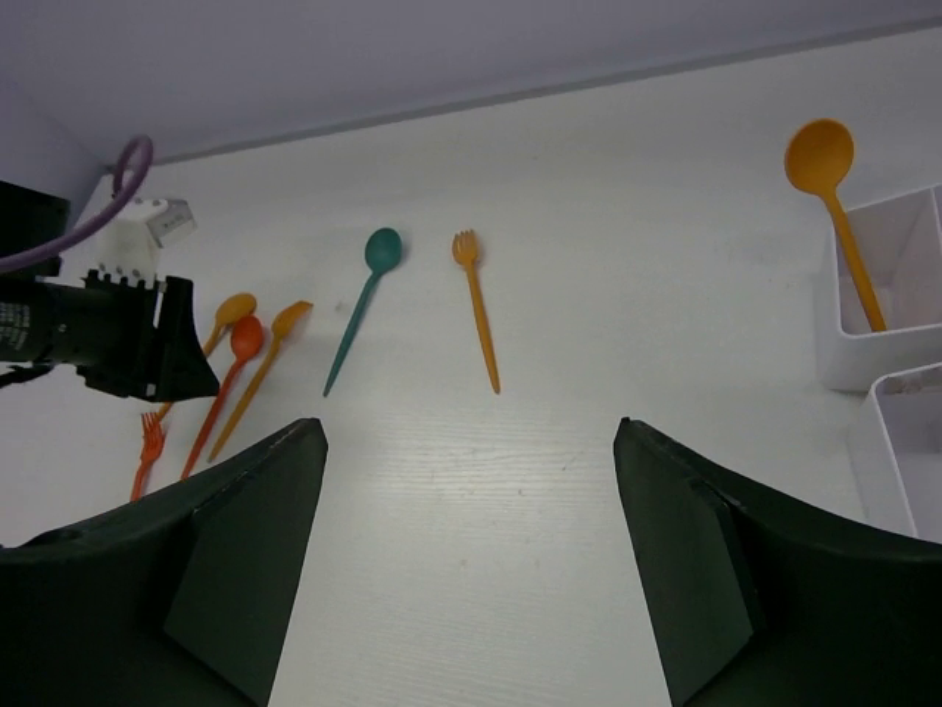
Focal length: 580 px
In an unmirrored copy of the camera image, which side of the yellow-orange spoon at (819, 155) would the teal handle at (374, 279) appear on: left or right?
Left
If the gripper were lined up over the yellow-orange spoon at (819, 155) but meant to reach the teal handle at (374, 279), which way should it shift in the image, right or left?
Left
